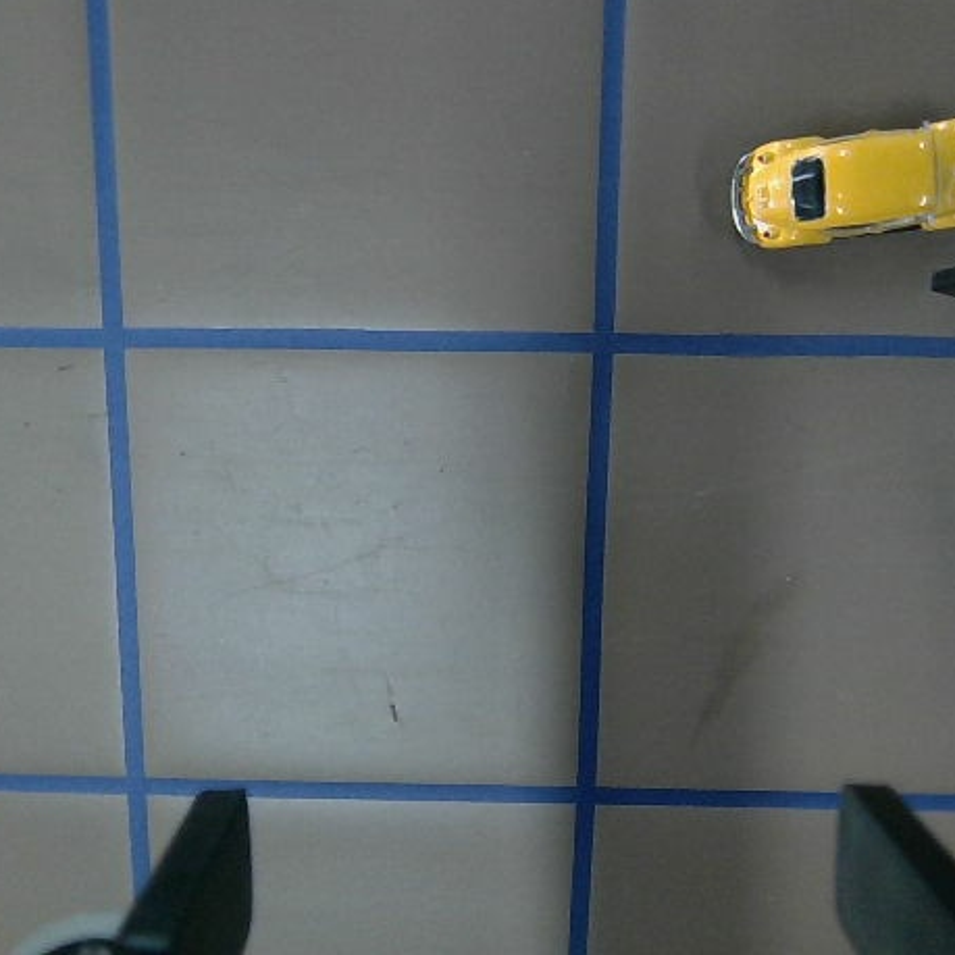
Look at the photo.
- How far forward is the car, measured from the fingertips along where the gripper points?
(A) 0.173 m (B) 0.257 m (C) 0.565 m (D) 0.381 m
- (B) 0.257 m
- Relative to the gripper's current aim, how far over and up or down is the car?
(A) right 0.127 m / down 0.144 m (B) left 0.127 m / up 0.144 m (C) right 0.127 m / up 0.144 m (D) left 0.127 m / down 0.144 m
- (C) right 0.127 m / up 0.144 m
